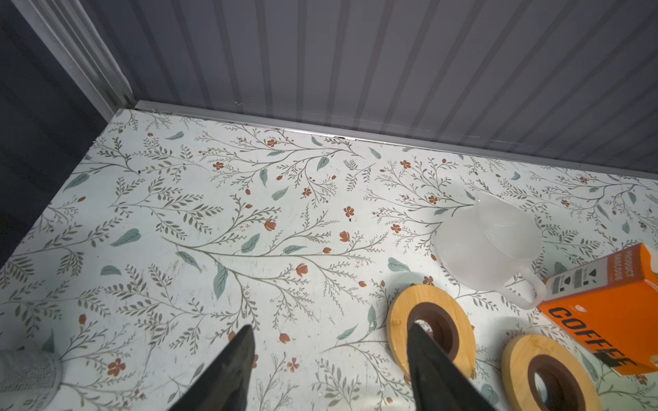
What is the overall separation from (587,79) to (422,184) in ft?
0.977

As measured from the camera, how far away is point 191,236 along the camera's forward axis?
302 mm

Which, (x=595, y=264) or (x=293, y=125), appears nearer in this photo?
(x=595, y=264)

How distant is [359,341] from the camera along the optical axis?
26.8 centimetres

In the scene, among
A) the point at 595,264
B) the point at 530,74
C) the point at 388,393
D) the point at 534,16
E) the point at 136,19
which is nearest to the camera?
the point at 388,393

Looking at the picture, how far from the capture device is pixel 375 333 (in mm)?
275

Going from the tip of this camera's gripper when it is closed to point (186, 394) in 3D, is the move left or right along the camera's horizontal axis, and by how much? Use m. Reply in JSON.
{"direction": "left", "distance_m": 0.038}

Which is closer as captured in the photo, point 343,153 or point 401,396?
point 401,396

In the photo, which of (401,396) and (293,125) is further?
(293,125)

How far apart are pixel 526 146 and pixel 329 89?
429 mm

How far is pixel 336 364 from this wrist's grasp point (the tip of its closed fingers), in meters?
0.197

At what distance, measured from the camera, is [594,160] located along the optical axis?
1.669 feet

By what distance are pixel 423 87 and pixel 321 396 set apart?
43.7 centimetres

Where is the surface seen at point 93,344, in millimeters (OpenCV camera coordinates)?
(-240, 132, 235)

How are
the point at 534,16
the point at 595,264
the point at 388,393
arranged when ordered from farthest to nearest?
1. the point at 534,16
2. the point at 595,264
3. the point at 388,393

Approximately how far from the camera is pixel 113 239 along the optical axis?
0.938 ft

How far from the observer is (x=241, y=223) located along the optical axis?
1.047 ft

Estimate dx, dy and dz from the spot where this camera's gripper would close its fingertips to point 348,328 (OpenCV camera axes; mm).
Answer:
(24, 85, 180)

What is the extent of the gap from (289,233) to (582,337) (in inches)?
15.60

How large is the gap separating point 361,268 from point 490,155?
0.382m

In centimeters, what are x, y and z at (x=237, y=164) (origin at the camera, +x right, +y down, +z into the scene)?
(-14.5, -6.0, 36.5)

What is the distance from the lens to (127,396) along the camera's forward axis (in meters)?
0.219

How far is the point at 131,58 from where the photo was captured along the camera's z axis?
0.375m

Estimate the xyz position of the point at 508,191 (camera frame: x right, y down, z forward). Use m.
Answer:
(0.322, -0.023, 0.415)

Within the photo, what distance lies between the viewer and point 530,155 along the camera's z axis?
1.660 ft

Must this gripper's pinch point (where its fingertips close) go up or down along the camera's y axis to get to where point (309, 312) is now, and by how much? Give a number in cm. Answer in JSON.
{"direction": "down", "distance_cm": 6.8}

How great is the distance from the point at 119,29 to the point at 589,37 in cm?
67.5
